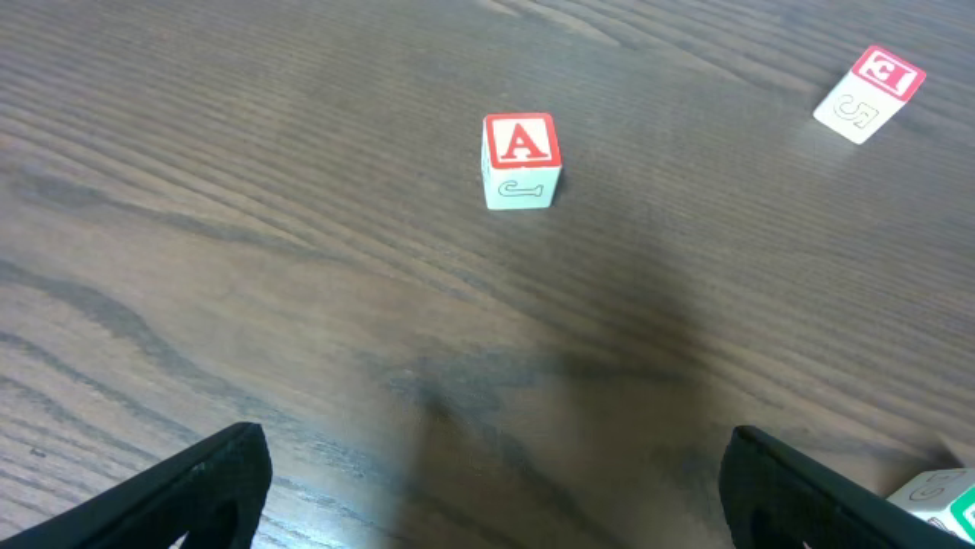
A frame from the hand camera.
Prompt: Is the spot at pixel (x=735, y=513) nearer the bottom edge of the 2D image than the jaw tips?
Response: yes

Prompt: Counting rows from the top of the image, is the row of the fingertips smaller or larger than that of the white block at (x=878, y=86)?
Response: larger

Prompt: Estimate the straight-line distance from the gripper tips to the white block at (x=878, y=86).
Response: 0.268 meters

